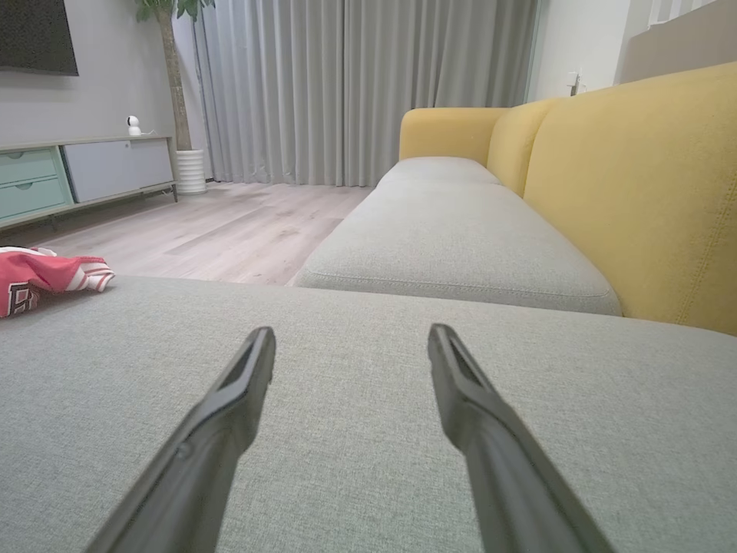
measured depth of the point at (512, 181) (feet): 5.5
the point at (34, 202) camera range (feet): 6.1
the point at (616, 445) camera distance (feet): 0.8
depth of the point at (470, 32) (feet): 10.8
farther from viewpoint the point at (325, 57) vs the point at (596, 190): point at (325, 57)
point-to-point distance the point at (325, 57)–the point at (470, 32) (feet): 4.1
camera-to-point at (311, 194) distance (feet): 11.1
